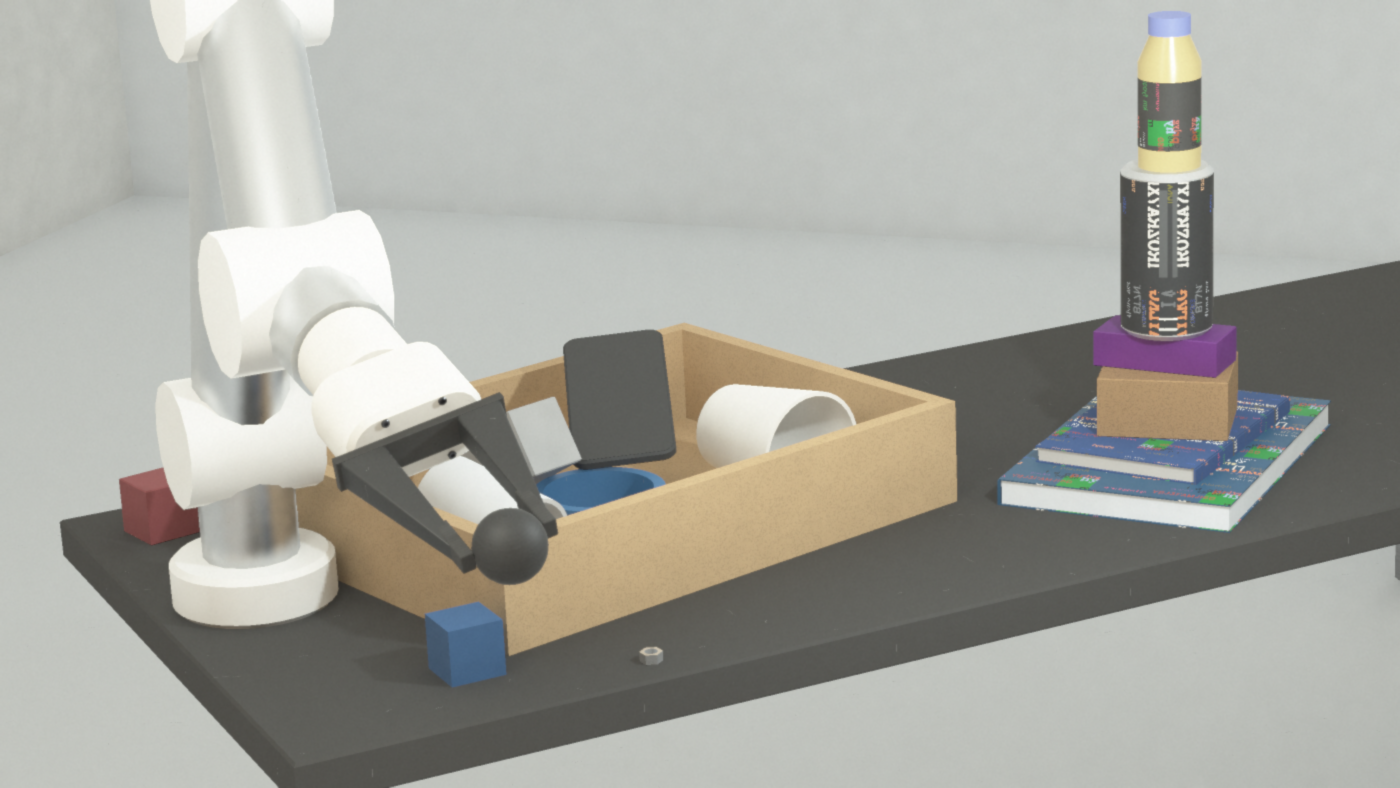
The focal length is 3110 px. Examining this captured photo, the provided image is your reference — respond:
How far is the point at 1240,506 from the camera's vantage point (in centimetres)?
216.2

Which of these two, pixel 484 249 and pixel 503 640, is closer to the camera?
pixel 503 640

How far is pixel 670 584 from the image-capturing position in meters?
2.064

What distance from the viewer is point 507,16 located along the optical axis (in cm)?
591.4

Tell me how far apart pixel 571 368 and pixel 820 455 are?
8.87 inches

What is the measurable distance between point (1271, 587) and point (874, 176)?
1.908 metres

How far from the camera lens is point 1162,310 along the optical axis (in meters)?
2.216

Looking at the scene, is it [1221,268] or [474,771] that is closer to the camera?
[474,771]

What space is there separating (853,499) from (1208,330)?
30.0 cm

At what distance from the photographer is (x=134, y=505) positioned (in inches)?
87.39

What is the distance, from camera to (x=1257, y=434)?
2.270 m

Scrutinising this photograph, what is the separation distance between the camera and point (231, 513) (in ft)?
6.719

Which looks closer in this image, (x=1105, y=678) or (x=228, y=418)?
(x=228, y=418)

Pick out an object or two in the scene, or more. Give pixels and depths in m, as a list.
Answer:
- cube [154, 509]: 2.207 m
- bottle [1169, 96]: 2.179 m

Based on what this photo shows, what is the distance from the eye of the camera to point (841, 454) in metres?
2.142

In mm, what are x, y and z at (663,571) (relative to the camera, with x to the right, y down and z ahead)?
(-24, 117, 2057)

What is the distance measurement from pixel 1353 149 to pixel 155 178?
2415mm

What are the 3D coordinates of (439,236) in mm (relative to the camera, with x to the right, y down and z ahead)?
(-494, -299, 5907)
